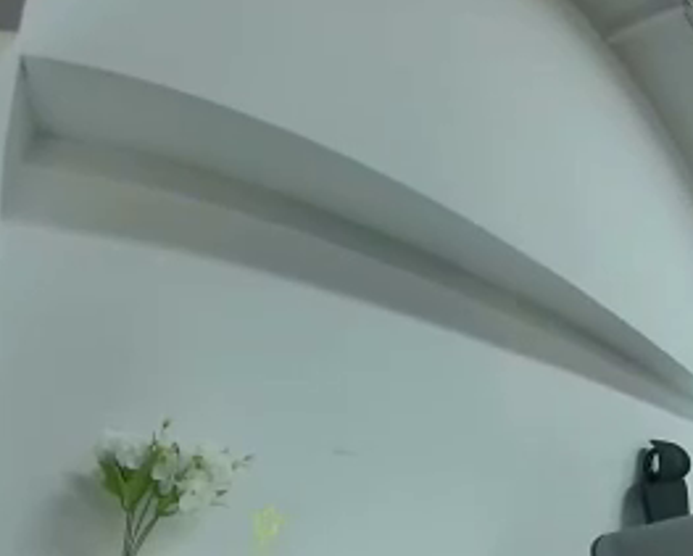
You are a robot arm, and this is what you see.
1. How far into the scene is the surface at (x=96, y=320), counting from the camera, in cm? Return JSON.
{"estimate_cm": 55.2}
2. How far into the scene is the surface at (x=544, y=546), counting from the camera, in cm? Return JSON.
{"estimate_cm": 80.2}
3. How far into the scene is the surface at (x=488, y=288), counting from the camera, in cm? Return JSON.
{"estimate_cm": 97.0}
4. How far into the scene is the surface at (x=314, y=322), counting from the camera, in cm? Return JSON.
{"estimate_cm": 70.9}
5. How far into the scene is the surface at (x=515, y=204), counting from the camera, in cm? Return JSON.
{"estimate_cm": 85.3}
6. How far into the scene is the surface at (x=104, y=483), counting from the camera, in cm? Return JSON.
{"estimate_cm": 42.1}
